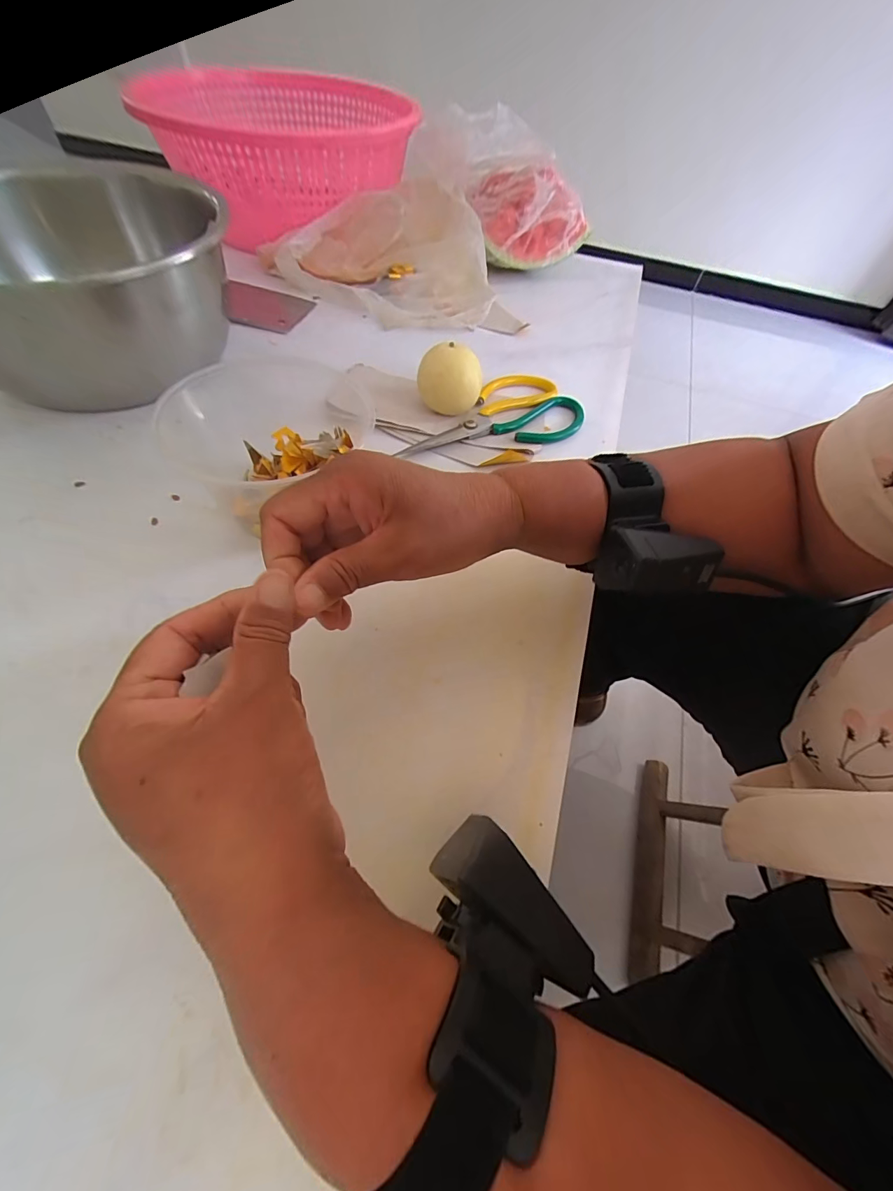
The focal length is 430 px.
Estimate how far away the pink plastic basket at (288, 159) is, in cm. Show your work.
Edge pixels: (123, 105), (420, 119)
True size ≈ 36.4 cm
Size in the image = √((420 − 123)² + (119 − 105)²) = 297 px
Distance = focal length × true size / size in the image = 430 × 36.4 / 297 = 52.7 cm
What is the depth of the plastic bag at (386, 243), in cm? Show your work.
Edge pixels: (265, 254), (485, 254)
True size ≈ 25.4 cm
Size in the image = 485 − 265 = 220 px
Distance = focal length × true size / size in the image = 430 × 25.4 / 220 = 49.6 cm
